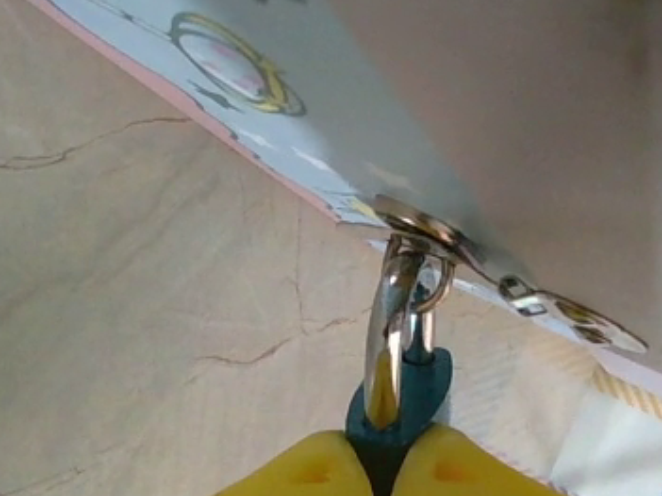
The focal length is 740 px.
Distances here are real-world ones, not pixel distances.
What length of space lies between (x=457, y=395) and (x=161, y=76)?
0.211 m

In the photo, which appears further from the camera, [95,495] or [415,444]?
[95,495]

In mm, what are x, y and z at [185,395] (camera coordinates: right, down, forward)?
(-26, 27, 139)

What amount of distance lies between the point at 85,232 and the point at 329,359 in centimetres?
8.8

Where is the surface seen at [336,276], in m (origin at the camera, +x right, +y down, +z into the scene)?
(0.001, 0.006, 0.168)

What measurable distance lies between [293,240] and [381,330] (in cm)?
5.6

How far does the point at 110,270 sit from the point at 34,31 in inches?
1.49

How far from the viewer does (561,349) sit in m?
0.413

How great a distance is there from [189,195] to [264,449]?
3.01 inches

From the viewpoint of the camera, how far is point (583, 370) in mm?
504

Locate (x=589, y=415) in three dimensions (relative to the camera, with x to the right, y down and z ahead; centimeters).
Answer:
(21.8, 14.1, 62.1)

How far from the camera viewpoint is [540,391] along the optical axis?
0.410 meters

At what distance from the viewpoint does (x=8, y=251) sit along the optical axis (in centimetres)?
9.6

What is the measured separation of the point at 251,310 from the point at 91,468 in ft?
0.130

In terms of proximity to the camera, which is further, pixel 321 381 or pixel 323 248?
pixel 321 381

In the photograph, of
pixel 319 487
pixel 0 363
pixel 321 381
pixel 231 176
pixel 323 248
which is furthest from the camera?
pixel 321 381

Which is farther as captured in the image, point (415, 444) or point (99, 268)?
point (99, 268)

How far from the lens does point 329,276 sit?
0.165 m

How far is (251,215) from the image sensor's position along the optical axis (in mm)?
134

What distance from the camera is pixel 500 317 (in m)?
0.289

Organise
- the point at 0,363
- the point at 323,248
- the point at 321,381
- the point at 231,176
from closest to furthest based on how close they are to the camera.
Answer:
the point at 0,363
the point at 231,176
the point at 323,248
the point at 321,381

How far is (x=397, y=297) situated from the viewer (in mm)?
95

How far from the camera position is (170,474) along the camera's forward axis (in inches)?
5.72
